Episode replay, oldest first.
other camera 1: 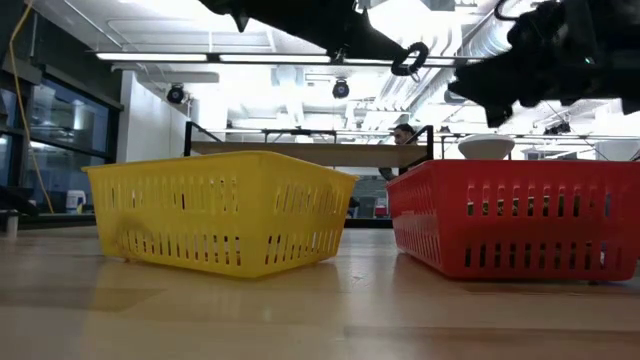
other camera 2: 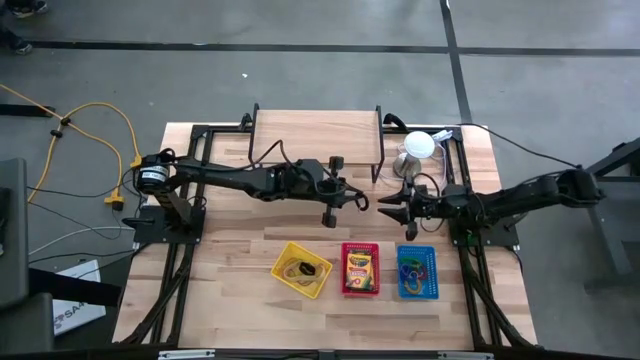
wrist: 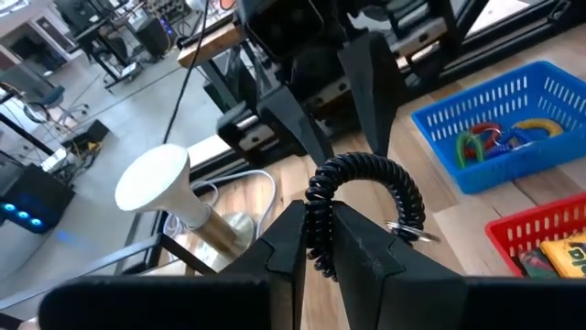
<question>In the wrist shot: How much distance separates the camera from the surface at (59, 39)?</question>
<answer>~14.4 feet.</answer>
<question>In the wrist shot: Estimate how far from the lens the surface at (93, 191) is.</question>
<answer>~9.6 feet.</answer>
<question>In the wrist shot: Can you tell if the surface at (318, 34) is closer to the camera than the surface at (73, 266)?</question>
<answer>Yes.</answer>
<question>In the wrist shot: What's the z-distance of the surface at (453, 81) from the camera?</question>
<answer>~1.5 feet.</answer>
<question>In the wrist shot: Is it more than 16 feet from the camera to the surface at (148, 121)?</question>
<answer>No.</answer>
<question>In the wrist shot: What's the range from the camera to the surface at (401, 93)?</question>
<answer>~0.7 feet.</answer>
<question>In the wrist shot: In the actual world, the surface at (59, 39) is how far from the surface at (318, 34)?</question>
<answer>~18.9 feet.</answer>
